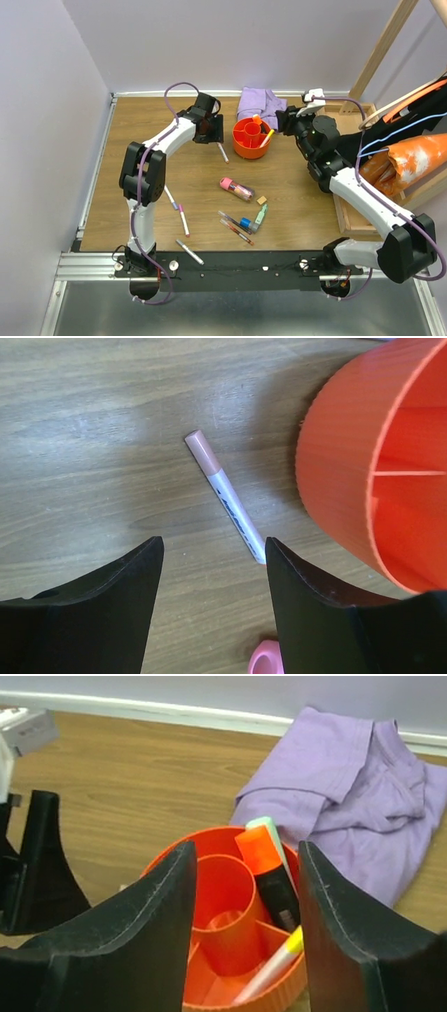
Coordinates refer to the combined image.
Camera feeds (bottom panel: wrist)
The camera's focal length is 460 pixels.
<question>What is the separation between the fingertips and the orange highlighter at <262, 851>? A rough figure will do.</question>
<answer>21 centimetres</answer>
